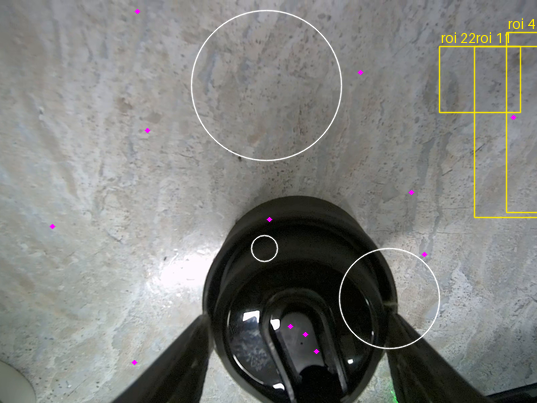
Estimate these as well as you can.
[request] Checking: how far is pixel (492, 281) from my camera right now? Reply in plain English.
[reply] From the viewpoint of this photo, pixel (492, 281) is 12.7 centimeters away.
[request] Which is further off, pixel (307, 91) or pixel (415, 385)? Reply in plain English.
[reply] Of pixel (307, 91) and pixel (415, 385), the camera is farther from pixel (307, 91).
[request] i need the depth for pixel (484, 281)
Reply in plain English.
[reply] Pixel (484, 281) is at a depth of 12.7 centimeters.
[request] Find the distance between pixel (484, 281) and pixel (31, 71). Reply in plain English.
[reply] The direct distance between pixel (484, 281) and pixel (31, 71) works out to 25.8 centimeters.
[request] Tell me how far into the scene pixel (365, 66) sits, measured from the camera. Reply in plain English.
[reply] Pixel (365, 66) sits 9.9 centimeters from the camera.
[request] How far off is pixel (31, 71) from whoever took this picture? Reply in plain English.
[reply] Measured from the camera, pixel (31, 71) is 11.1 centimeters away.
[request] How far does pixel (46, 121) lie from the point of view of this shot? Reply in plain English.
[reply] Pixel (46, 121) appears at a camera distance of 11.7 centimeters.
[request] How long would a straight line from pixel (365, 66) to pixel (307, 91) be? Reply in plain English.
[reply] distance from pixel (365, 66) to pixel (307, 91) is roughly 2.8 centimeters
